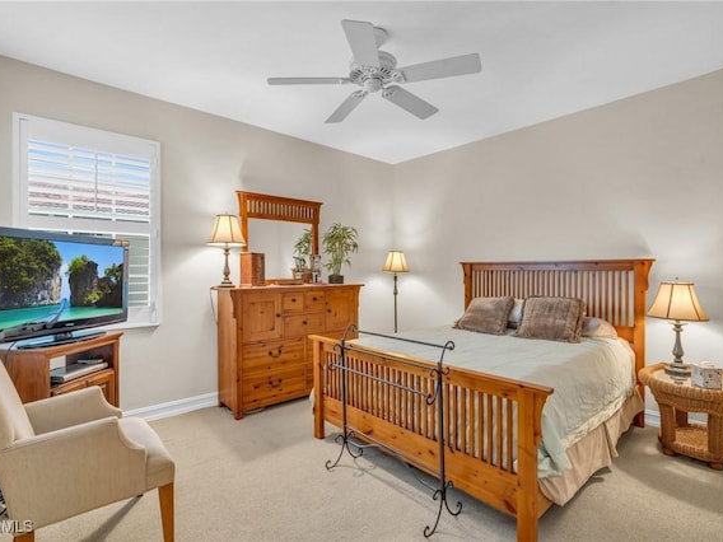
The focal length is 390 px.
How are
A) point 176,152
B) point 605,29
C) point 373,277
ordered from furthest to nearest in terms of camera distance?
point 373,277, point 176,152, point 605,29

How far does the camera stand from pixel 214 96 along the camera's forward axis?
3320 mm

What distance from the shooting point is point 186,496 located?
2.20 m

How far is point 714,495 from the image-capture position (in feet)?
7.41

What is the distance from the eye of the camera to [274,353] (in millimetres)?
3572

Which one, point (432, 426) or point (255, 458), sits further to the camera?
point (255, 458)

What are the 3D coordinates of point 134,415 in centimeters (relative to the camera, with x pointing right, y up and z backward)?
(-191, -121, -320)

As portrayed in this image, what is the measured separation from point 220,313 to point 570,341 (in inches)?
119

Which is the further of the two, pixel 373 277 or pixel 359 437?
pixel 373 277

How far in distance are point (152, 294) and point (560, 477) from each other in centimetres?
325

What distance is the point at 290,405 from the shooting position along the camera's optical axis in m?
3.66

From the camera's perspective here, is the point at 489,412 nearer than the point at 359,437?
Yes

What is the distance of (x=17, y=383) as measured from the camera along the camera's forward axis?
6.93 feet

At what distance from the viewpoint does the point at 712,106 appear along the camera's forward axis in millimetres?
3035

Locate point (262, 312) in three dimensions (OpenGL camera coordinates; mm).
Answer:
(-899, -375, -3497)

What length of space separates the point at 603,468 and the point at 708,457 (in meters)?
0.67

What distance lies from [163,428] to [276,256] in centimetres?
188

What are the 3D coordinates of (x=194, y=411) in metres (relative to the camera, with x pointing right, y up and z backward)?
(-1.54, -1.29, -3.52)

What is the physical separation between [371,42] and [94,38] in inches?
74.3

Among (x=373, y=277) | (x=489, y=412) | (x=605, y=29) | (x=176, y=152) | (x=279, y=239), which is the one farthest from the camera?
(x=373, y=277)

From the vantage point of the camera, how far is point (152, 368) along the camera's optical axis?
332 cm

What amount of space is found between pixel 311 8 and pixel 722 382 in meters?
3.47

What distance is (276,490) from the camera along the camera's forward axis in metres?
2.26
